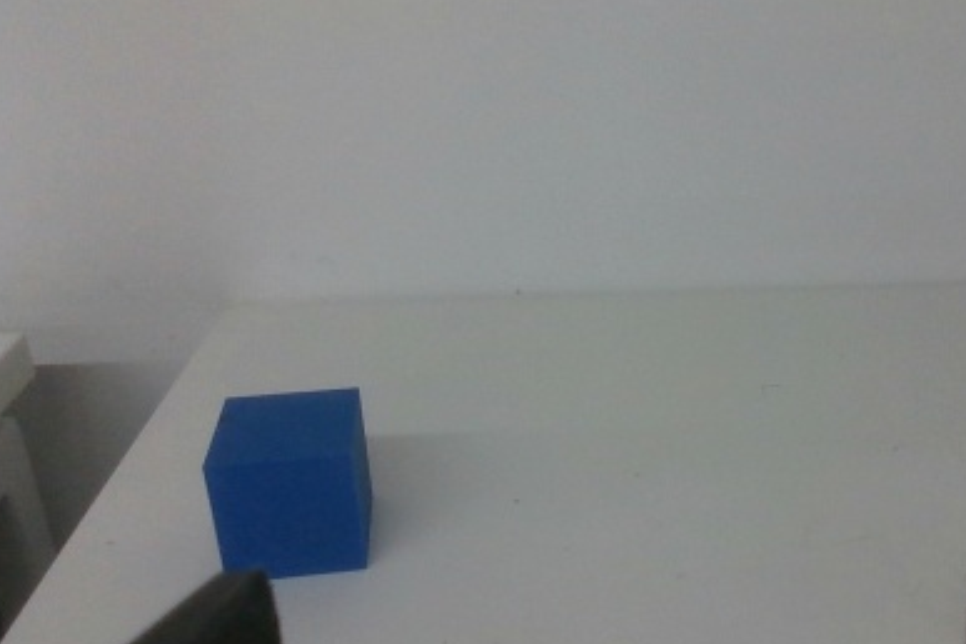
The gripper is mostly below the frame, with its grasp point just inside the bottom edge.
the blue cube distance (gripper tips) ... 0.301 m
